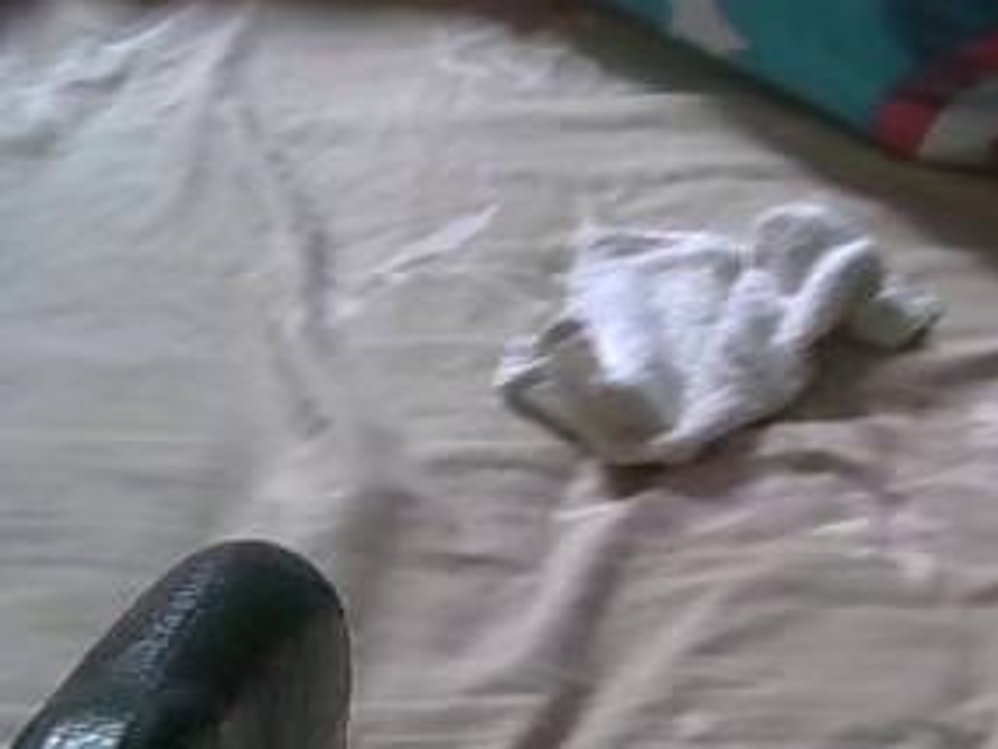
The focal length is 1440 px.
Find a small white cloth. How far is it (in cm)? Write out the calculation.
Pixel: (684, 341)
Opposite edges: (518, 408), (860, 232)
Size in pixels = √((860 − 518)² + (408 − 232)²) = 385 px
True size ≈ 17.5 cm
Distance = focal length × true size / size in pixels = 1440 × 17.5 / 385 = 65.5 cm
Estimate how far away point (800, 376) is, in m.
0.624
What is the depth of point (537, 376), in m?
0.632
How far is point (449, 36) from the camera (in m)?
0.866
